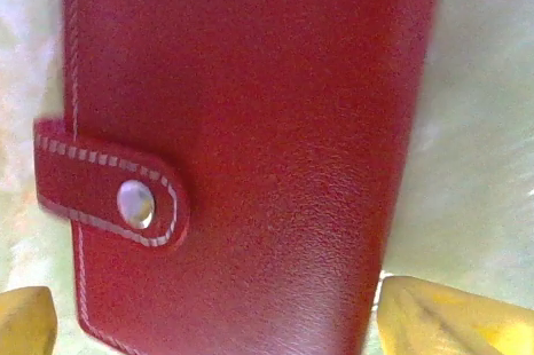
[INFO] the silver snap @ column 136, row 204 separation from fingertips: 2.7 centimetres
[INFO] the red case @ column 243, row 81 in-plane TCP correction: 0.5 centimetres to the right, 4.5 centimetres up
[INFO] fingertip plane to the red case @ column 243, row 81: 1.1 centimetres
